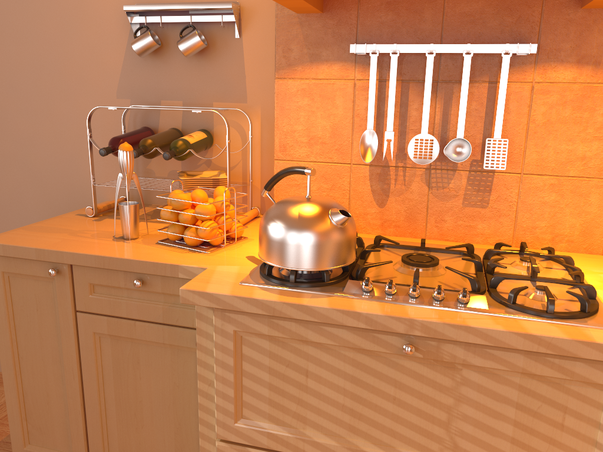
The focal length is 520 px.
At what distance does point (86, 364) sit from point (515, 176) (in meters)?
1.37

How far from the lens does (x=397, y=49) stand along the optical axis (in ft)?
4.89

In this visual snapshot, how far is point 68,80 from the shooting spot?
6.60 feet

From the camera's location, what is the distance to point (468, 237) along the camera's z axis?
5.24 feet

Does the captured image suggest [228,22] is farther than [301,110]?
Yes

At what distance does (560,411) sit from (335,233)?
0.58 m

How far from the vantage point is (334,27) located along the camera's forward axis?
5.11ft

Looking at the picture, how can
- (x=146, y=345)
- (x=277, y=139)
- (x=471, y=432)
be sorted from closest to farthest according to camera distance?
1. (x=471, y=432)
2. (x=146, y=345)
3. (x=277, y=139)

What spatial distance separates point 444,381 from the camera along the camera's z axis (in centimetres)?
110

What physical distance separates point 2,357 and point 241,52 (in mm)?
1251

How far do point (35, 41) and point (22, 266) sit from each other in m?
0.99

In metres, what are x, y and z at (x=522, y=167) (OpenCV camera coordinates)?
(0.64, -0.17, 1.51)

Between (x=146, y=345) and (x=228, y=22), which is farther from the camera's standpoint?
(x=228, y=22)

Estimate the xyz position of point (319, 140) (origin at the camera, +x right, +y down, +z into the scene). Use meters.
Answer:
(0.06, -0.27, 1.65)

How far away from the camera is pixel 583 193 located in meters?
1.48

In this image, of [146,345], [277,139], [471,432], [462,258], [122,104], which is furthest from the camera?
[122,104]

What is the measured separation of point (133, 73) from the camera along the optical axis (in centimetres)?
193

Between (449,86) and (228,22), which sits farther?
(228,22)

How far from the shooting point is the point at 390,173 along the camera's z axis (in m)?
1.62

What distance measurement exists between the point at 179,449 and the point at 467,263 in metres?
0.98

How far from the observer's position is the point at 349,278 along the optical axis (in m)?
1.26

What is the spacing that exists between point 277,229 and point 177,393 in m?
0.63

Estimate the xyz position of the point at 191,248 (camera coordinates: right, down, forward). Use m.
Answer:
(-0.31, 0.06, 1.47)
